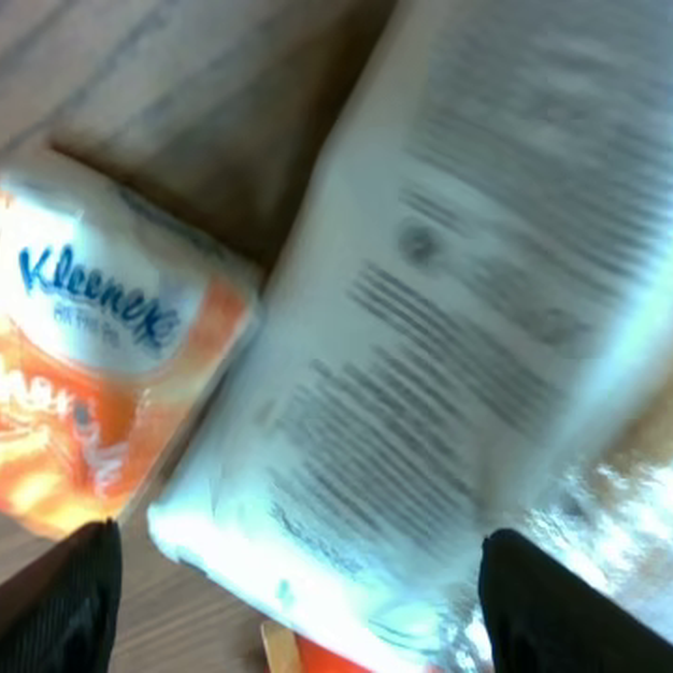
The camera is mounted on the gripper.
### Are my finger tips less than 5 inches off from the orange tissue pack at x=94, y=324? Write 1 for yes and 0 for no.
1

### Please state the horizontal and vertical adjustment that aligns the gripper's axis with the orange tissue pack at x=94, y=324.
left: 1.5 inches; up: 1.0 inches

